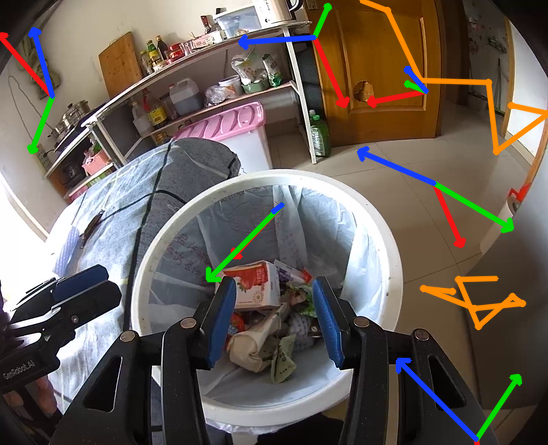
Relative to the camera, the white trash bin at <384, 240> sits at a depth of 14.4 cm.
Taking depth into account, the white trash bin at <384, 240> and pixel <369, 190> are 82.3 cm apart.
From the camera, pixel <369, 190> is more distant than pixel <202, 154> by 43.4 cm.
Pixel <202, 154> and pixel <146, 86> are 79.4 cm apart.
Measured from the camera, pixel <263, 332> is 18.1 cm away.
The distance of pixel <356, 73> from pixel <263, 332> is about 113.3 cm.
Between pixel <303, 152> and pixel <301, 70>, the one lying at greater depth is pixel <303, 152>.
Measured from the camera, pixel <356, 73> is 76.8 cm away.
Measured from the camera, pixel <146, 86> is 73.0 cm away.
